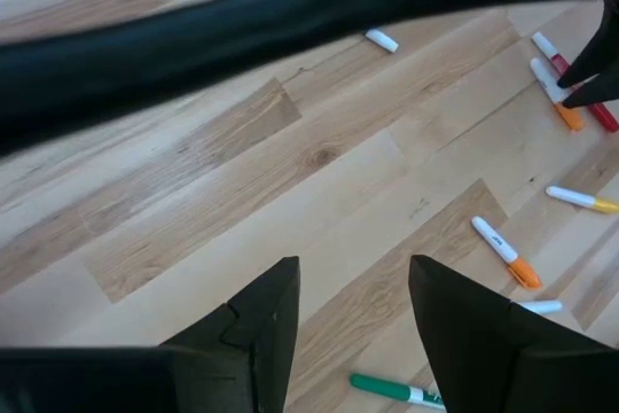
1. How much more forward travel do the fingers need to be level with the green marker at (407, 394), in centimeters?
About 11.9 centimeters
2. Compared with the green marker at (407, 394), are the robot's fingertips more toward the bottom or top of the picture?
Top
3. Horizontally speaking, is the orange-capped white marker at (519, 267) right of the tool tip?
Yep
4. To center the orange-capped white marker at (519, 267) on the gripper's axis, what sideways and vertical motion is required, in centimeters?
Right: 16.2 centimeters and down: 10.4 centimeters
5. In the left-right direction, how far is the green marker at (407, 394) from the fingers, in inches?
Right: 2.1 inches
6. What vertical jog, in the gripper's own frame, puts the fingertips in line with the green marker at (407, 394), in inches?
Down: 6.7 inches
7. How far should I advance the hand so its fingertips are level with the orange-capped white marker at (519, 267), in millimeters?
About 193 millimeters
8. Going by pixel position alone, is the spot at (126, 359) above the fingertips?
Nope
